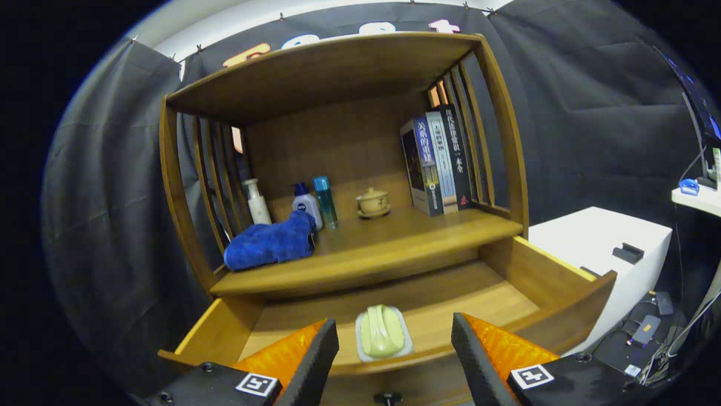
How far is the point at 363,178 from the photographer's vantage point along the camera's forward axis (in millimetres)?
665

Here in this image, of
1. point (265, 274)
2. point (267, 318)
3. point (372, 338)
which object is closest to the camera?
point (372, 338)

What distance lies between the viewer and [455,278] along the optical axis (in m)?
0.421

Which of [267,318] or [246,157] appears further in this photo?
[246,157]

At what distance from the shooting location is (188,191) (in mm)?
972

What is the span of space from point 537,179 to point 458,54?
838mm

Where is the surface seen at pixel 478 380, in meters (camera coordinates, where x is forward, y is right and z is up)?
(0.066, 0.047, -0.085)

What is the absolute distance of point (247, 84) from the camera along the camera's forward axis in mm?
365

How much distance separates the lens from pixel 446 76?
47.6cm

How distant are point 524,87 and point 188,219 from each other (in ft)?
4.321

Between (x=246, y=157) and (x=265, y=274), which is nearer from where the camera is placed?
(x=265, y=274)

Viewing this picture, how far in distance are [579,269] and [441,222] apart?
0.280m

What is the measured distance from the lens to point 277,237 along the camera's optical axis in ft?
1.315

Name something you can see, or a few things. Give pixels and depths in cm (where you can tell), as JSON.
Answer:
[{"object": "white box", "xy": [601, 243]}, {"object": "blue cloth", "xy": [269, 243], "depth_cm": 39.1}, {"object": "blue-capped bottle", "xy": [305, 203], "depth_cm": 58.9}, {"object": "clear tray", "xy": [383, 332]}, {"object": "wooden drawer", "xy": [534, 274], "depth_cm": 27.3}, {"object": "small lidded cup", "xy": [373, 202], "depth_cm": 58.4}]

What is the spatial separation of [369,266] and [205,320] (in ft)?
0.912

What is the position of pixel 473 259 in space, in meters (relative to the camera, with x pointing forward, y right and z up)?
(0.471, 0.243, -0.138)

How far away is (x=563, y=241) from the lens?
1.488ft

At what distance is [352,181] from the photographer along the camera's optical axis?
665mm
